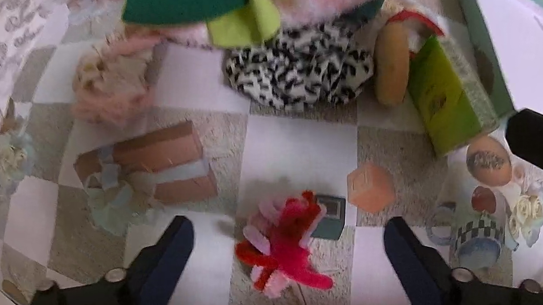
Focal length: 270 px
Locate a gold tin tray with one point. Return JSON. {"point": null}
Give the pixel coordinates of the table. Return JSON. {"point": [297, 148]}
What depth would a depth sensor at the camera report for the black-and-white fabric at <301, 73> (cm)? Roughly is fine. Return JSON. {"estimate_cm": 15}
